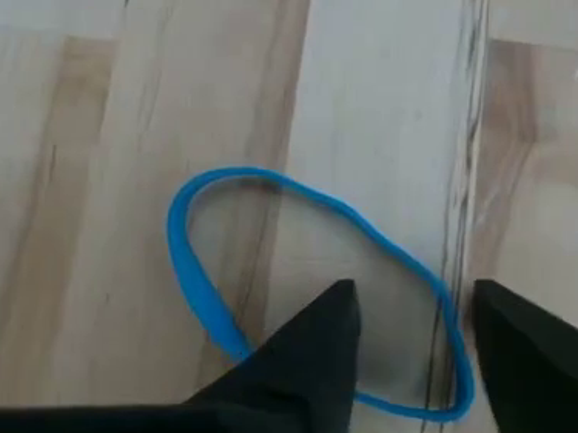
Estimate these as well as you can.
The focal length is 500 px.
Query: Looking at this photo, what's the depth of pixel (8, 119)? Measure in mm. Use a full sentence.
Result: The camera is separated from pixel (8, 119) by 100 millimetres.
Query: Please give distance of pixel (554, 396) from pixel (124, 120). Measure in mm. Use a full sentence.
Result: The distance separating pixel (554, 396) and pixel (124, 120) is roughly 87 millimetres.
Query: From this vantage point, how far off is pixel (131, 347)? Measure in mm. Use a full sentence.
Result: The estimated depth of pixel (131, 347) from the camera is 95 millimetres.
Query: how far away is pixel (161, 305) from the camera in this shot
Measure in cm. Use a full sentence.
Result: The camera is separated from pixel (161, 305) by 9.5 centimetres.
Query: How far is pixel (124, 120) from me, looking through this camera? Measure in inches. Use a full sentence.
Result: The depth of pixel (124, 120) is 3.9 inches.
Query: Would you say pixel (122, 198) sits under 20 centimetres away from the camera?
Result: yes
